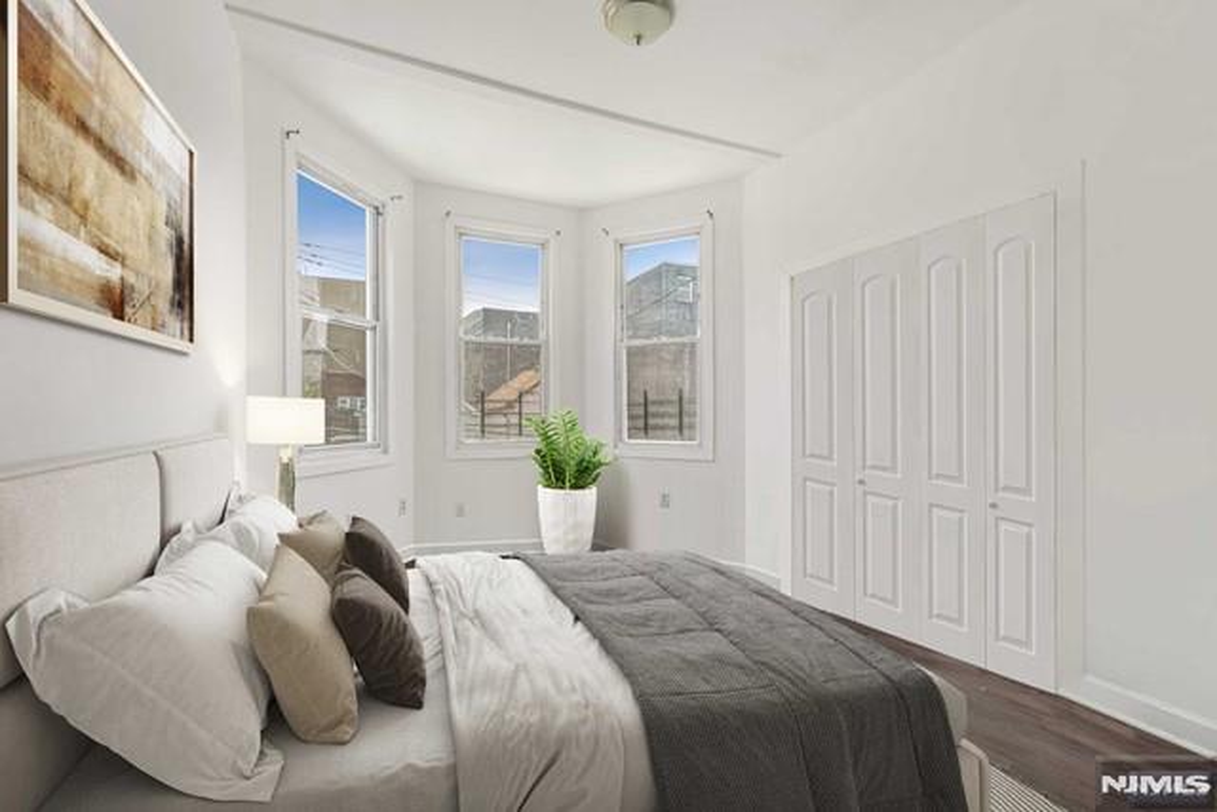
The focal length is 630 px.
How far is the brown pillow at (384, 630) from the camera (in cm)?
142.4
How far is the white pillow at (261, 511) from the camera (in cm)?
218.6
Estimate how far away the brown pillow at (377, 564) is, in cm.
185.3
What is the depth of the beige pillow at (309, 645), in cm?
125.9
